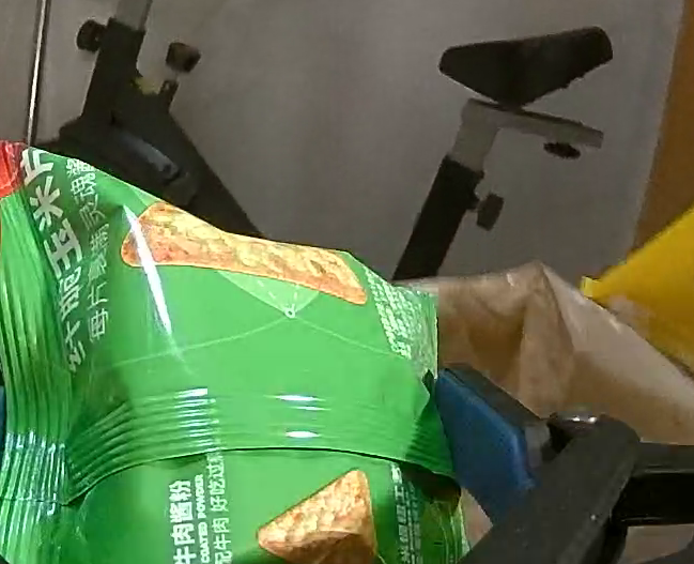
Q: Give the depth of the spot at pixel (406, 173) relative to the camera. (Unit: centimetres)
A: 138.7 centimetres
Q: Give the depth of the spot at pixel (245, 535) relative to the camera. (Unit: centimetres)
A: 10.6 centimetres
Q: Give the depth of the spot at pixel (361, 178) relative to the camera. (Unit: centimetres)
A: 142.0 centimetres
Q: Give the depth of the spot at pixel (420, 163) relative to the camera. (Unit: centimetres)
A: 136.9 centimetres
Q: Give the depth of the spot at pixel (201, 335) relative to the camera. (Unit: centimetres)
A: 11.8 centimetres
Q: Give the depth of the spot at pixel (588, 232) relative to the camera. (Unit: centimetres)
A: 130.3 centimetres
